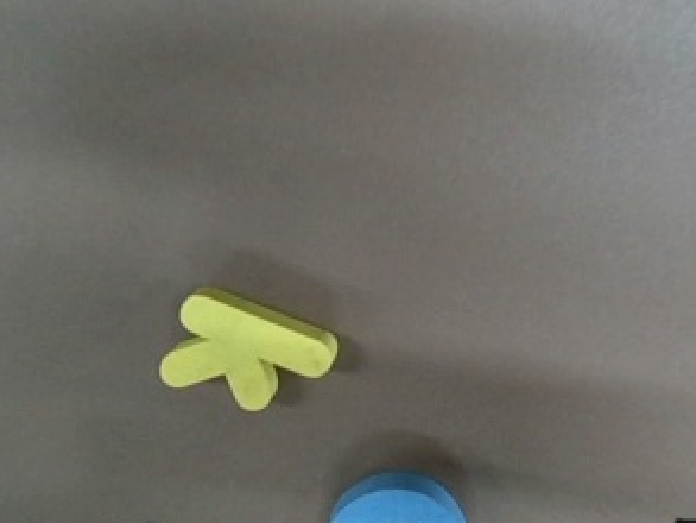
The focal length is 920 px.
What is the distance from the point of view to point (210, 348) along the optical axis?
0.202 meters

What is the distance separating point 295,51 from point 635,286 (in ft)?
0.285

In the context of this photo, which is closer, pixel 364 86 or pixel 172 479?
pixel 364 86

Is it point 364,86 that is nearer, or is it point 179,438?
point 364,86

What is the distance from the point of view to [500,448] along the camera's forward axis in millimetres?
205

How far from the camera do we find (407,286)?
0.199 meters

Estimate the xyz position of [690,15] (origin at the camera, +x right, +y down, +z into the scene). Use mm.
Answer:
(69, -50, 176)

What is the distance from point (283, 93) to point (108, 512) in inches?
4.15

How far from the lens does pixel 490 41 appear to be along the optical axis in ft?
0.602

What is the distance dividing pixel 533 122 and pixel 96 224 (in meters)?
0.096

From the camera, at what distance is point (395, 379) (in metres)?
0.205

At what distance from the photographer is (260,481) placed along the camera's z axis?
0.216 meters

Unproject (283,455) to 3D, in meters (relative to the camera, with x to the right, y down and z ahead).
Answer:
(-0.014, 0.043, 0.213)

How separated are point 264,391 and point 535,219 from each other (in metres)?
0.068

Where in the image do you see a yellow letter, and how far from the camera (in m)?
[252, 345], 0.201 m

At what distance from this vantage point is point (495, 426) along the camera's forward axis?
0.670 ft

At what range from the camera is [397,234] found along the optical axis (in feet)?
0.645
